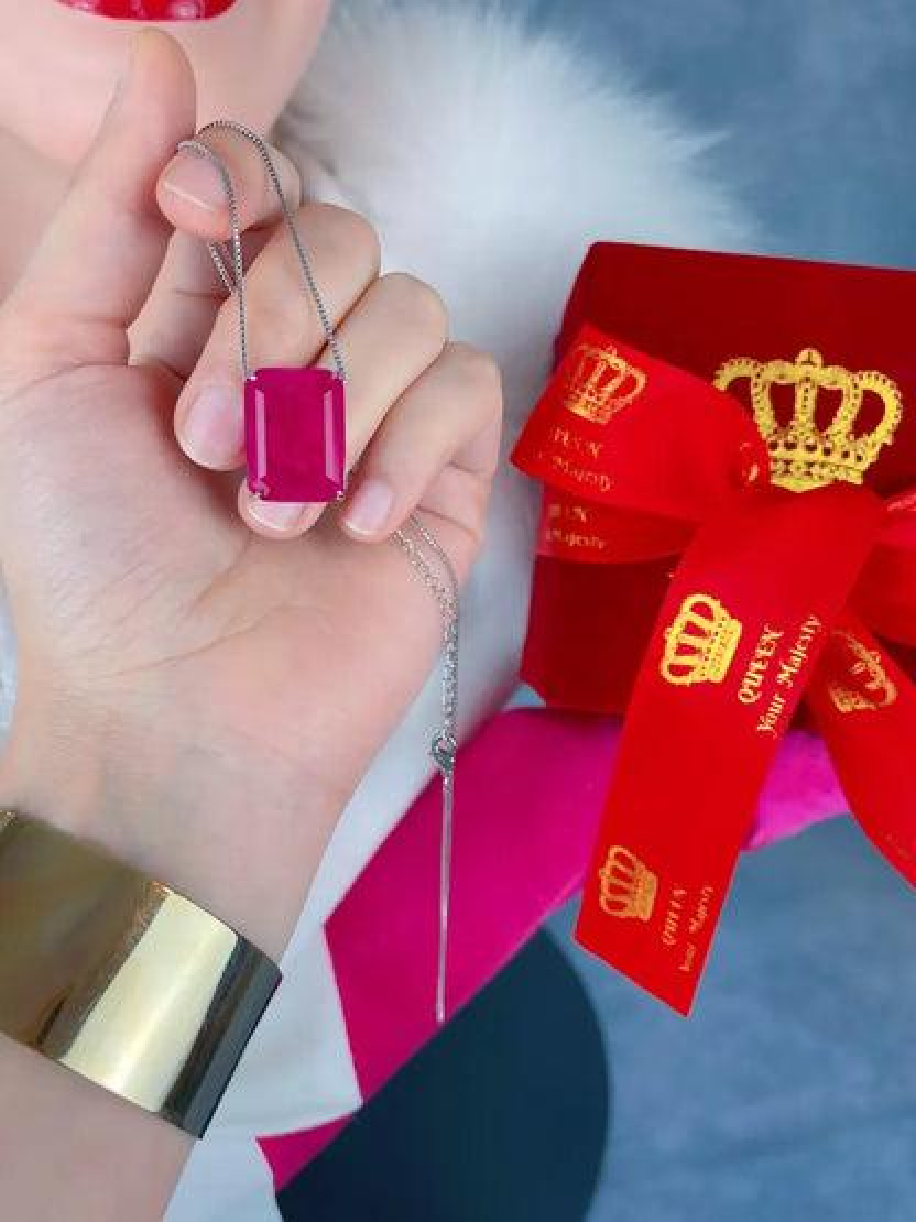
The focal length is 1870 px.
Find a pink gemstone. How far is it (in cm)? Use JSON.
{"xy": [293, 434], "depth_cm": 28.8}
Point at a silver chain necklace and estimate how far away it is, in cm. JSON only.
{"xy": [410, 549], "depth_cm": 34.1}
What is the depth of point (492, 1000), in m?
0.395
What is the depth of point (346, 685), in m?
0.330
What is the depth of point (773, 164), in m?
0.417
